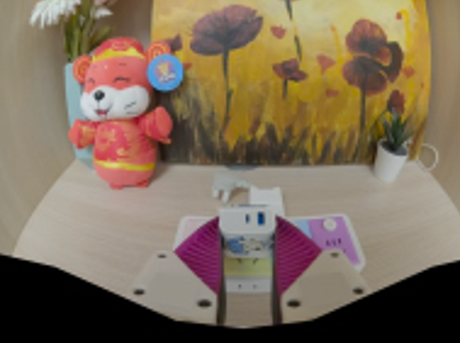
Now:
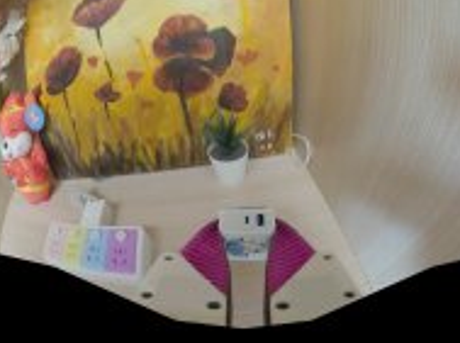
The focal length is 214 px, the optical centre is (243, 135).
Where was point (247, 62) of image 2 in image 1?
[408, 75]
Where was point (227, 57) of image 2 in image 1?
[397, 67]
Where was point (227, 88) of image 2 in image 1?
[394, 94]
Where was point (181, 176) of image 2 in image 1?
[341, 172]
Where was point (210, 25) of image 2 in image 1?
[388, 37]
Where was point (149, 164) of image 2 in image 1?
[313, 156]
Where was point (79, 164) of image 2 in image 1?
[215, 146]
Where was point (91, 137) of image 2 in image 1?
[250, 115]
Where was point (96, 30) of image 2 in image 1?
[286, 1]
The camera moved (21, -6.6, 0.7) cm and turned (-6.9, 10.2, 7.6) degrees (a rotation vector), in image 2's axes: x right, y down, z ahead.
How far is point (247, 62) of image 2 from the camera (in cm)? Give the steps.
In image 1: (408, 75)
Lens distortion: too large to triangulate
Depth by eye ≈ 29.3 cm
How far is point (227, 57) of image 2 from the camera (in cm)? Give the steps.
In image 1: (397, 67)
Lens distortion: too large to triangulate
Depth by eye ≈ 28.6 cm
